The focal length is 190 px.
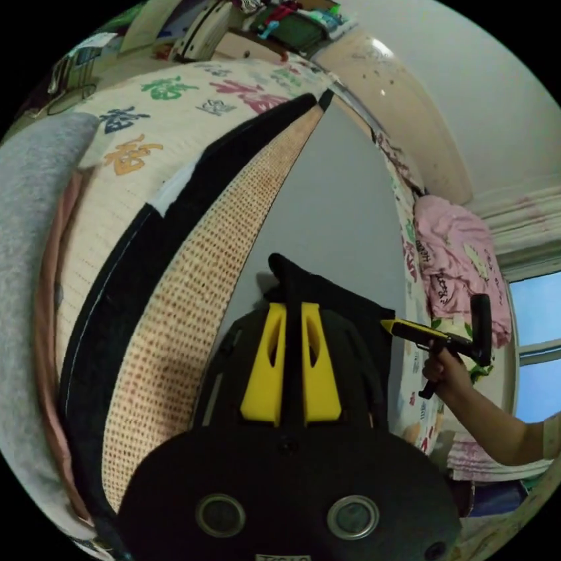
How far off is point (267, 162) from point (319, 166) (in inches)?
5.62

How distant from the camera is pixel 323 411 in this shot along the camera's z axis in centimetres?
5.5

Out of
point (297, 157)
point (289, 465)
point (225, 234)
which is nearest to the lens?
point (289, 465)

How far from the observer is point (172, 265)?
155 mm

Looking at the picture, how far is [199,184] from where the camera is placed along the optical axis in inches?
7.12

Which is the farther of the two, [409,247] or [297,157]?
[409,247]

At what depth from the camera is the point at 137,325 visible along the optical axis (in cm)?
12.7

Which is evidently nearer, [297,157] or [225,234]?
[225,234]

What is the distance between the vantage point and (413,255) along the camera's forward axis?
61.9cm

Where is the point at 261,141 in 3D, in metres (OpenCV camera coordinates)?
(-0.033, -0.227, 0.257)

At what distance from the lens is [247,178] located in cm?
22.6

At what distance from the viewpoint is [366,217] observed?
40.5 centimetres

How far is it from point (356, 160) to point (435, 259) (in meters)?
0.509

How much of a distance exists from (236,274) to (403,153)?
1.442m

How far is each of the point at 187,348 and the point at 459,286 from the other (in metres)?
0.951

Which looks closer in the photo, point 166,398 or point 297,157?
point 166,398

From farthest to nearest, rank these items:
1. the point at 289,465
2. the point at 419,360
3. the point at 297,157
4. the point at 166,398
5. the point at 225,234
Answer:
the point at 419,360 > the point at 297,157 > the point at 225,234 > the point at 166,398 > the point at 289,465

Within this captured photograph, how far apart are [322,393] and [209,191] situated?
0.212m

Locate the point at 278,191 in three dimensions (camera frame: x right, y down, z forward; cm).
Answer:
(-0.4, -12.9, 25.6)

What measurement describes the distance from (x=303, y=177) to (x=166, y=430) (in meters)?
0.385

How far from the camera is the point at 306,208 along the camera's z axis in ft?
0.915

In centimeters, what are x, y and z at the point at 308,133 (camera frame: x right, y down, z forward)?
(5.9, -35.4, 36.6)

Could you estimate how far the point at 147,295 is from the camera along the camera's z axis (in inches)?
5.42
